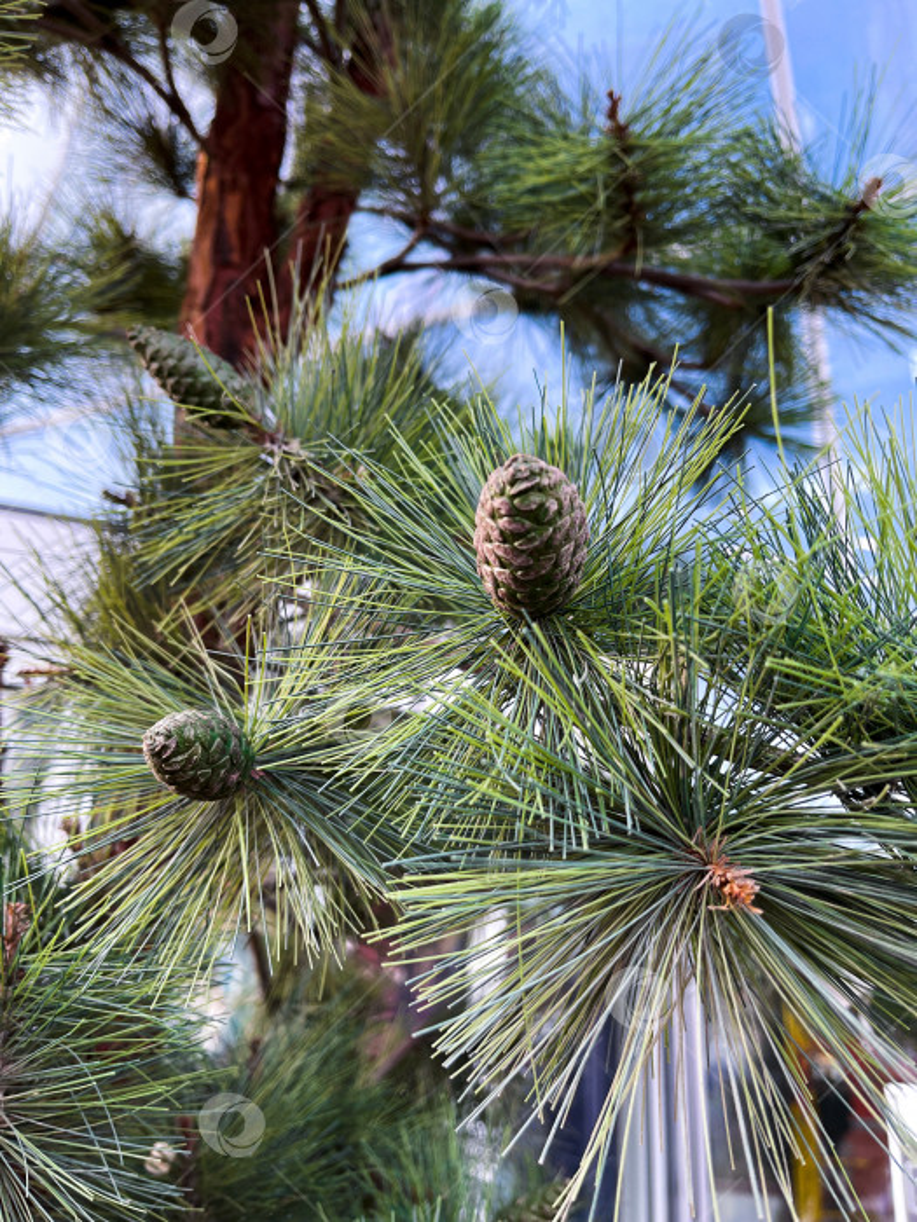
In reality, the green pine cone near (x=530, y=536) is six centimetres wide.
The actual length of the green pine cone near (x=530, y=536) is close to eight centimetres.
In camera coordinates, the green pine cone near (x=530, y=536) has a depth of seventy-seven centimetres.
